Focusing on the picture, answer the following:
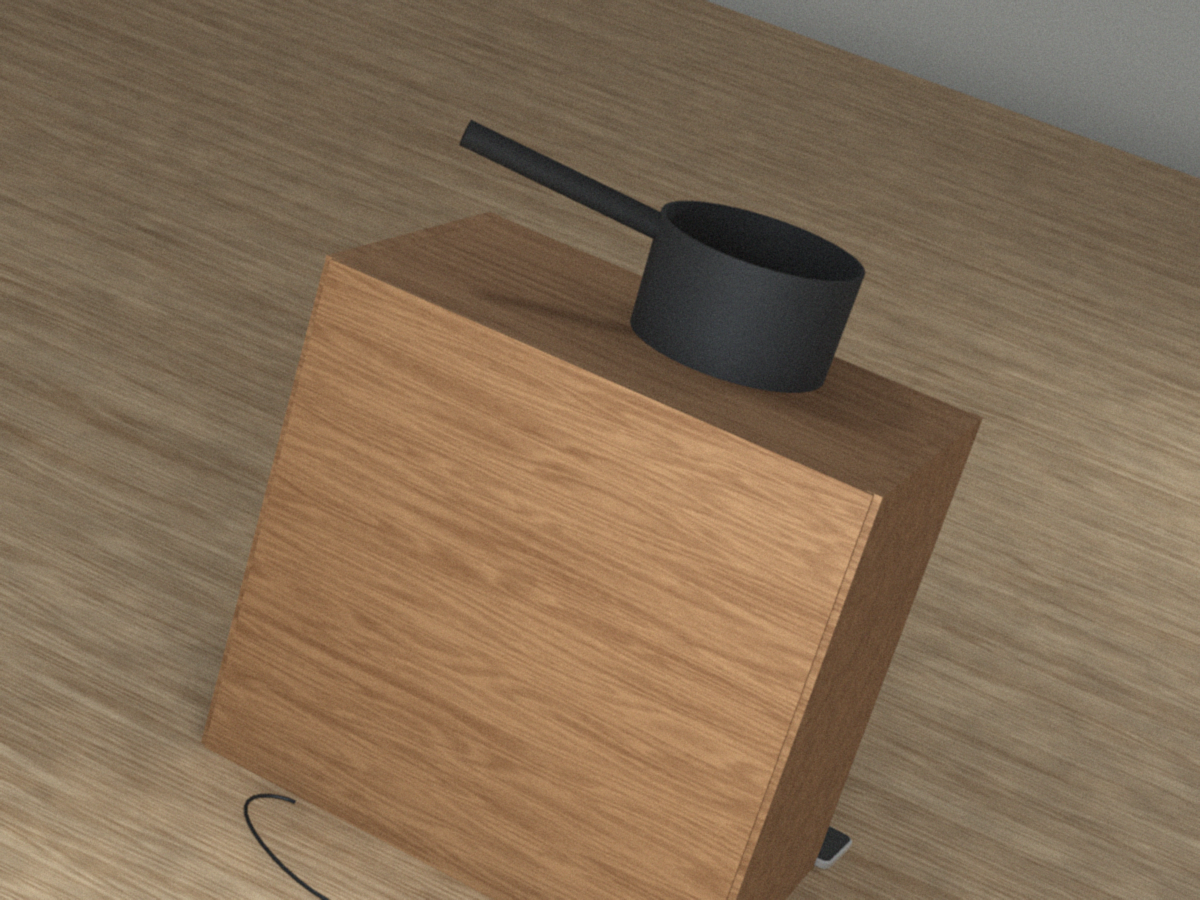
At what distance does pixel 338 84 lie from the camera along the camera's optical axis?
417.6 centimetres

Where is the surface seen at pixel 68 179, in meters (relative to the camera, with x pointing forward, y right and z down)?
(3.183, -0.757, -0.385)

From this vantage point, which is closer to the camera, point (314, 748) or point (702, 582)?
point (702, 582)

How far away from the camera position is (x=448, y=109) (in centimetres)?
424.6

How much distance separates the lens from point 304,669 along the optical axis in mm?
1818

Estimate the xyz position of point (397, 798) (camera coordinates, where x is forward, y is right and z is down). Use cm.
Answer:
(180.8, -16.4, 28.2)

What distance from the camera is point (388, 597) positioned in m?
1.770

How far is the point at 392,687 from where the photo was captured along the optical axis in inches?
70.36

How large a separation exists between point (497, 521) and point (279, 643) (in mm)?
236

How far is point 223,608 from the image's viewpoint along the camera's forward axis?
2.117 metres

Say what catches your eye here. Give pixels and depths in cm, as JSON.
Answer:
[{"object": "pot", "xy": [711, 287], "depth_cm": 171.0}]

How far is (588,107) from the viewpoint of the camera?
4620 mm

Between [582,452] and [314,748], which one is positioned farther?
[314,748]

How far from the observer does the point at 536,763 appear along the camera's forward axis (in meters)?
1.747

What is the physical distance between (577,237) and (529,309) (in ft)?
6.362

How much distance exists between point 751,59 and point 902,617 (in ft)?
13.117

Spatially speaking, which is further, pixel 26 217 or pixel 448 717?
pixel 26 217

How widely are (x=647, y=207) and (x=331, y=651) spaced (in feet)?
1.435
